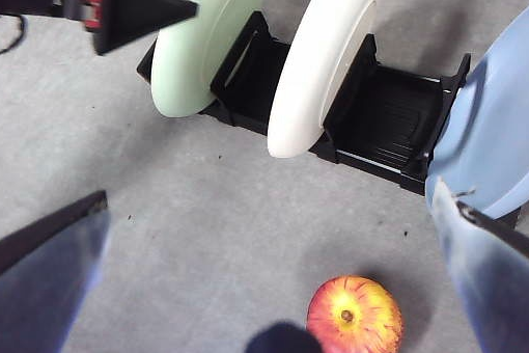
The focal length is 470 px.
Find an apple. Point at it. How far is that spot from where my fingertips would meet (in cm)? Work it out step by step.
Where the fingertips would meet: pixel (276, 203), depth ≈ 13.4 cm
Apple: pixel (356, 320), depth ≈ 34.3 cm
Forward = object depth − fingertip depth = 34.3 − 13.4 = 20.9 cm
Right of the fingertips ≈ 5.8 cm
Down from the fingertips ≈ 12.5 cm
Distance = √(forward² + right² + down²) = √(20.9² + 5.8² + 12.5²) = 25.0 cm
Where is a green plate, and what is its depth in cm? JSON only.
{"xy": [211, 22], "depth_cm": 41.8}
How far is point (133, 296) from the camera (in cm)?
47.7
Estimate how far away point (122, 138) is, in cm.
58.5
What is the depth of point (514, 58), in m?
0.397
